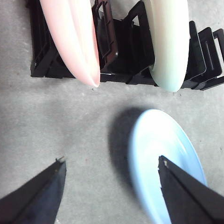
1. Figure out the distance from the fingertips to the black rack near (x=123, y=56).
About 26.9 centimeters
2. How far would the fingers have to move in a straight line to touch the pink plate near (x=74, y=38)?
About 11.1 centimeters
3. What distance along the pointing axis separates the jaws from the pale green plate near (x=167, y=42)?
About 15.8 centimeters
